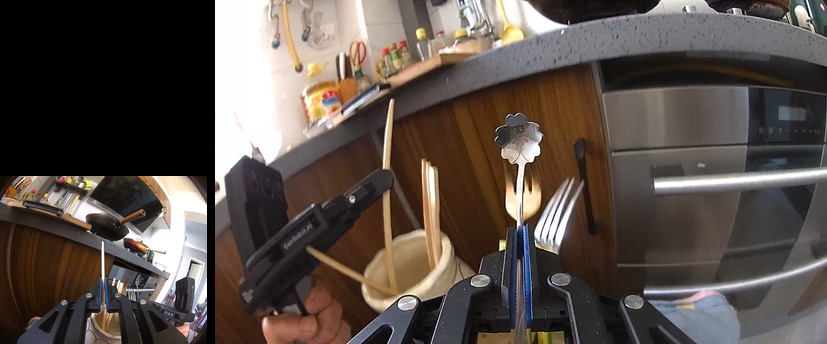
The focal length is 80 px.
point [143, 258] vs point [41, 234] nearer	point [41, 234]
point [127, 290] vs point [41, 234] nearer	point [41, 234]
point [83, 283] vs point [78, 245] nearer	point [78, 245]
